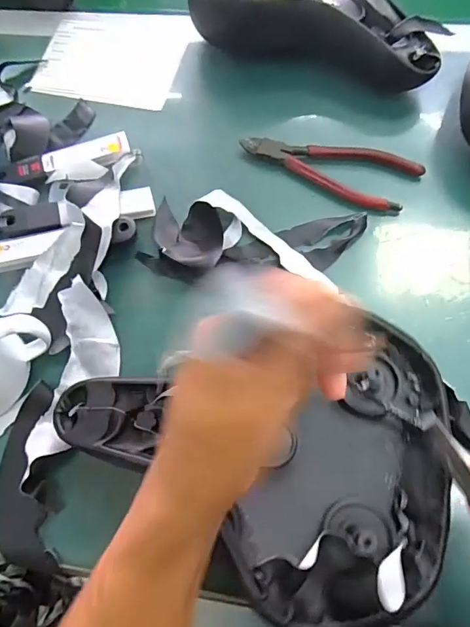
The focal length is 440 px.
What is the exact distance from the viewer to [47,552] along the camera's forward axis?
299 mm

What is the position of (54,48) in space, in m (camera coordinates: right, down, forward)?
(-0.199, -0.291, 0.488)

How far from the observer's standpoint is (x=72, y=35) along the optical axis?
1.618 feet

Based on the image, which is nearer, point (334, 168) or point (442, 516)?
point (442, 516)

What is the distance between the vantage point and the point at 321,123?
1.416 ft

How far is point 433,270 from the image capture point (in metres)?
0.36

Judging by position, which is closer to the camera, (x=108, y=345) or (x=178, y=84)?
(x=108, y=345)

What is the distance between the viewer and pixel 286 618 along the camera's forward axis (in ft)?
0.73

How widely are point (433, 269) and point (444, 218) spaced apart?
50mm

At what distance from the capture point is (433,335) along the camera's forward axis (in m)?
0.35

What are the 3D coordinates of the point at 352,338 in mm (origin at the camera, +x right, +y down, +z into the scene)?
(45, 9, 169)

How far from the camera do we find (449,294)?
353mm

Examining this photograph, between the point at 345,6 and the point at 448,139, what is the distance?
0.527ft

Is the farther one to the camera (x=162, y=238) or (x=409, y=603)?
(x=162, y=238)

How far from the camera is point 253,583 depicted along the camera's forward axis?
0.23 metres

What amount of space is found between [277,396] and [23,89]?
0.47 m

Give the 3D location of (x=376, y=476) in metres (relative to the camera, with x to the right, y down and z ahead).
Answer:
(0.088, 0.101, 0.275)

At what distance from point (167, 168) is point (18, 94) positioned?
0.20 metres

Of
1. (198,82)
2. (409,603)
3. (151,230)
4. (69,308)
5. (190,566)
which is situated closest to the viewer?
(190,566)

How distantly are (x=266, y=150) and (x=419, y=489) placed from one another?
301 mm

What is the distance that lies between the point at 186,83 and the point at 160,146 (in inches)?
3.23

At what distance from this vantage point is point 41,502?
0.31 meters

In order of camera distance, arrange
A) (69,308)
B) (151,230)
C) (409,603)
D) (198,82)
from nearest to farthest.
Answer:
(409,603) → (69,308) → (151,230) → (198,82)
